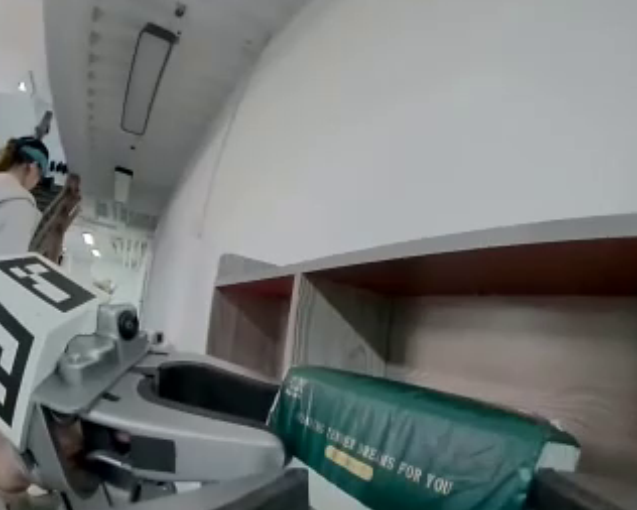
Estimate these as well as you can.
Checking the spot at (549, 248) against the spot at (381, 271), the farther from the camera turns out to be the spot at (381, 271).
By my estimate, the spot at (571, 357) is 0.181 m from the camera.
A string stretched from the spot at (605, 377) to the spot at (591, 377) would measure 0.012 m.
The depth at the spot at (591, 377) is 0.161 m.
The Euclidean distance from the spot at (186, 386) to the spot at (571, 357) measures 0.297 m.
